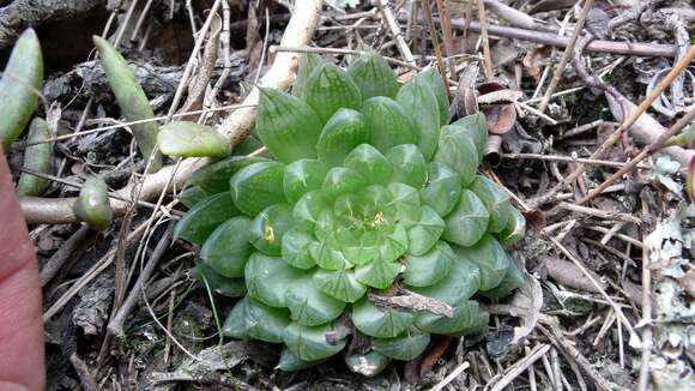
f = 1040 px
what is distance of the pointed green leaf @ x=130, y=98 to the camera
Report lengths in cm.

22.9 cm.

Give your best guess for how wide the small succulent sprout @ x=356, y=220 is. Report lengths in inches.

Something like 2.6 in.

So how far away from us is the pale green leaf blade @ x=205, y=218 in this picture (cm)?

Depth: 21.3 cm.

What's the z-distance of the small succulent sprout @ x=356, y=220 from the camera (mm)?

I'd say 219 mm.

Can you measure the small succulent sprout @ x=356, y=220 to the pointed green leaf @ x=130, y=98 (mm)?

Straight line: 57 mm.

